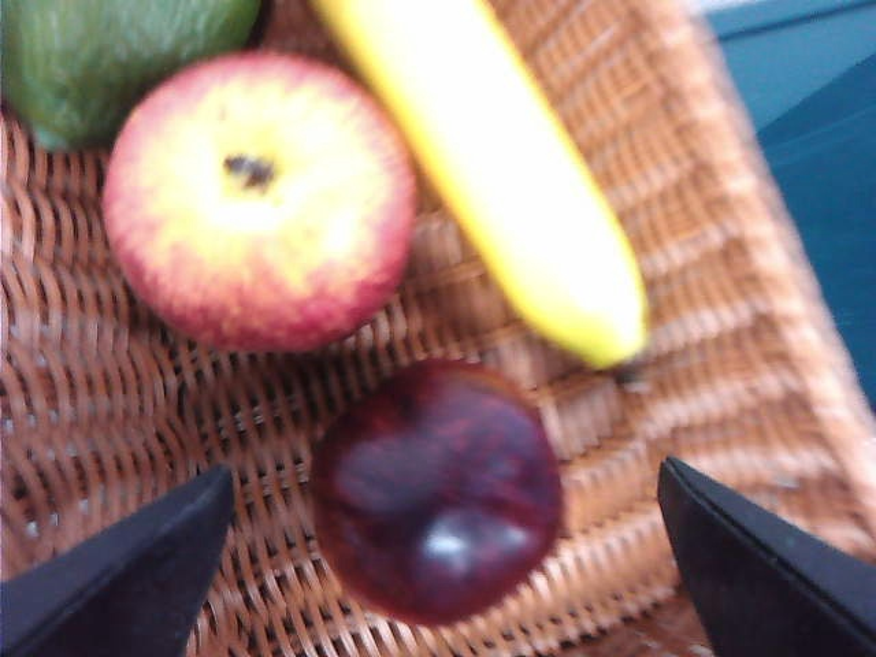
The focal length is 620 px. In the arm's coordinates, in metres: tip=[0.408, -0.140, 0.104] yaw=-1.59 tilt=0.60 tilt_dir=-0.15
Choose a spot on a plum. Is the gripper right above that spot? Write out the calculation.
Plum: at (440, 487)
Spot straight below the gripper: (451, 478)
Error right in the picture ≈ -0.002 m
Error up in the picture ≈ -0.001 m
Picture right, in the arm's axes = (cos(yaw), sin(yaw)) = (cos(-1.59), sin(-1.59)) = (-0.019, -1.000)
Picture up, in the arm's axes = (-sin(yaw), cos(yaw)) = (1.000, -0.019)
Move = error right × picture right + error up × picture up = -0.002 × (-0.019, -1.000) + (-0.001) × (1.000, -0.019) = (-0.001, 0.002) m
Goal = tip + move = (0.408, -0.140) + (-0.001, 0.002) = (0.407, -0.138) m
Length of the move = √((-0.001)² + 0.002²) = 0.002 m
Lined up (within 0.02 m)? 0.002 < 0.02, so yes
